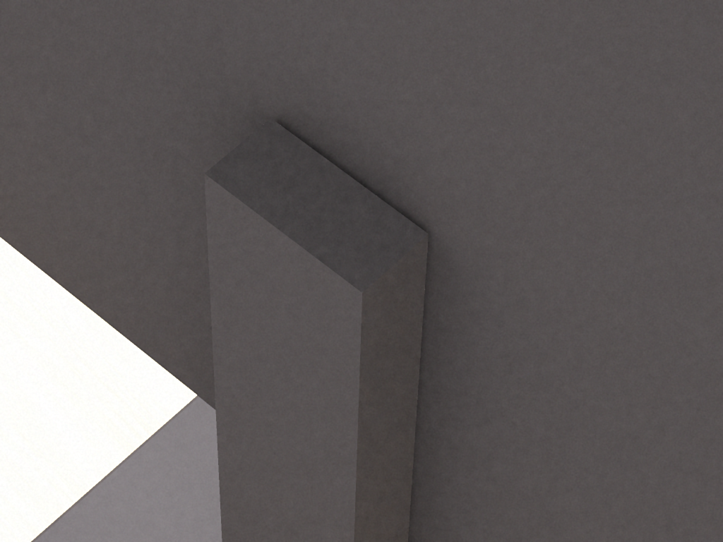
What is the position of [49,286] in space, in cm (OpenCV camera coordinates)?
(-11.8, 0.6, 100.2)

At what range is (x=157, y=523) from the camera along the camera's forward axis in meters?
0.932

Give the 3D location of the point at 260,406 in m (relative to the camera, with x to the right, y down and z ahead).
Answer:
(-0.029, 0.038, 0.751)

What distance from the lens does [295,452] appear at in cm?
75.3

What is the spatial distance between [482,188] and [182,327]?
0.203 meters

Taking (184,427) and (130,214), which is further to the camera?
(184,427)

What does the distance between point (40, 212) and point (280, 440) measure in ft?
0.454

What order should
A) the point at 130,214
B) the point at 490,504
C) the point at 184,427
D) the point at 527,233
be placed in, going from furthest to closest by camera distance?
the point at 184,427 > the point at 130,214 > the point at 490,504 > the point at 527,233

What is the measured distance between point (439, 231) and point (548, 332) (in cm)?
3.8

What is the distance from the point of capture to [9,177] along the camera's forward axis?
847 millimetres

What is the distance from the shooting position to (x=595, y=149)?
0.597 m

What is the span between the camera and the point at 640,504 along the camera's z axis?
68.7cm

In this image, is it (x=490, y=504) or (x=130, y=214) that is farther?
(x=130, y=214)

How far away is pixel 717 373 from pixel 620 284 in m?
0.031

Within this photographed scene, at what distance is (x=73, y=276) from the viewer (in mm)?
861

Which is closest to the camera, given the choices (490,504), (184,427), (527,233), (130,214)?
(527,233)

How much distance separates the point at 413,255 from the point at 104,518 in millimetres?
294

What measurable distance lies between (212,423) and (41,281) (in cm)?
9.7

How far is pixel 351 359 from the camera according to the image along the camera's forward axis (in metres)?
0.690

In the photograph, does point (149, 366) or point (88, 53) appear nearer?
point (88, 53)

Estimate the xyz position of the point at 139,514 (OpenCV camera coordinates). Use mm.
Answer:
(-78, 86, 934)

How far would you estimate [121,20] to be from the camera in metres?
0.723

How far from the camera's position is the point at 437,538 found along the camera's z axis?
789 mm
